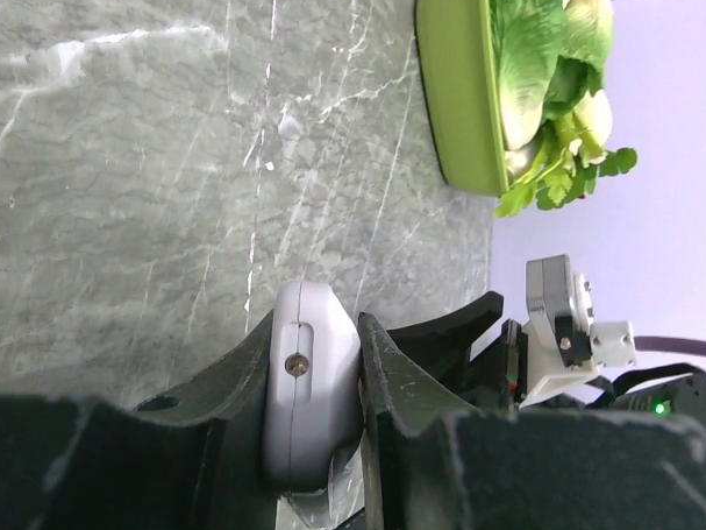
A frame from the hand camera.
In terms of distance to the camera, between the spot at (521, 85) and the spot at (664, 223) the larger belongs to the spot at (664, 223).
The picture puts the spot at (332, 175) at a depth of 336 mm.
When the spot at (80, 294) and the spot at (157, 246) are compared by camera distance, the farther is the spot at (157, 246).
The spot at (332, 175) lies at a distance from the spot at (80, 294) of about 200 mm.
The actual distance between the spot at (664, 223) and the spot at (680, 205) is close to 33 mm.
